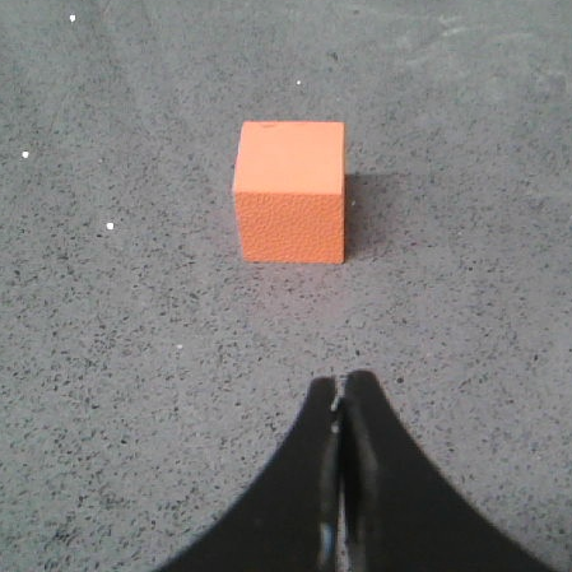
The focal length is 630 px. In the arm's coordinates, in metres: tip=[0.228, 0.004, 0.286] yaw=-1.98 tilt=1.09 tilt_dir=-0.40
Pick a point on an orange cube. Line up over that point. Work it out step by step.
Orange cube: at (289, 167)
Going straight down, the gripper lands: below the picture
Offset right in the picture ~ -0.035 m
Offset up in the picture ~ 0.207 m
Picture right, in the arm's axes = (cos(yaw), sin(yaw)) = (cos(-1.98), sin(-1.98)) = (-0.398, -0.917)
Picture up, in the arm's axes = (-sin(yaw), cos(yaw)) = (0.917, -0.398)
Move = offset right * picture right + offset up * picture up = -0.035 * (-0.398, -0.917) + 0.207 * (0.917, -0.398) = (0.204, -0.050) m
New position = tip + move = (0.228, 0.004) + (0.204, -0.050) = (0.432, -0.046) m
Distance to move = sqrt(0.204**2 + (-0.050)**2) = 0.210 m
Already lined up (within 0.02 m)? 0.210 >= 0.02, so no
